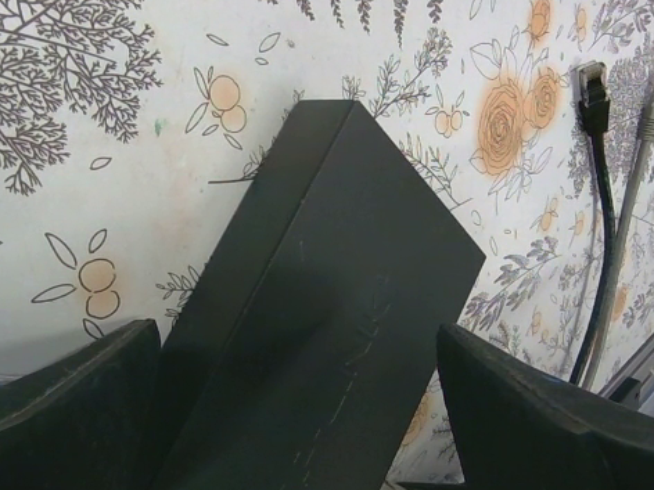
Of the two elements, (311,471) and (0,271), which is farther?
(311,471)

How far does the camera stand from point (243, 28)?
6.05 inches

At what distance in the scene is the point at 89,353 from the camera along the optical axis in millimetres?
112

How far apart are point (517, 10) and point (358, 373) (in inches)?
7.13

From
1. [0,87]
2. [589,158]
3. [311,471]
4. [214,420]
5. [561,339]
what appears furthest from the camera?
[561,339]

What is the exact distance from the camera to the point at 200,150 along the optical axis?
5.93 inches

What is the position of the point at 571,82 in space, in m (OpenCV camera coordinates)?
(0.131, -0.087, 0.300)

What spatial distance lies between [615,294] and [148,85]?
390mm

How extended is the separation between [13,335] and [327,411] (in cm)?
9.1

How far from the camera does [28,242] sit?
123 millimetres

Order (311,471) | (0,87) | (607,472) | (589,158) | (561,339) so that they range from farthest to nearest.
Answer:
(561,339) > (589,158) > (311,471) > (0,87) > (607,472)

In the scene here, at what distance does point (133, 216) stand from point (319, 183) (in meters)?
0.050

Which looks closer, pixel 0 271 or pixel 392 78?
pixel 0 271

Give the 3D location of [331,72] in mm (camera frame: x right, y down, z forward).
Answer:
(1, -56, 179)

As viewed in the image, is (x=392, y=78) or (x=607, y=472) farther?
(x=392, y=78)

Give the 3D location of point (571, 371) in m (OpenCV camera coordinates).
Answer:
(0.171, 0.089, 0.384)

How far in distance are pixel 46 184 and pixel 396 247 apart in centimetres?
10.3

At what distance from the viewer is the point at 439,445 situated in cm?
27.5

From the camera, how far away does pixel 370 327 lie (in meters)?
0.173

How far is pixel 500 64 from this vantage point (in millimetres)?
249

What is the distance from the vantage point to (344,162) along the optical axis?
6.07 inches

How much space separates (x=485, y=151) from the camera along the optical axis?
25.2cm

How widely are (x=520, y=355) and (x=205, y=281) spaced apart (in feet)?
0.753
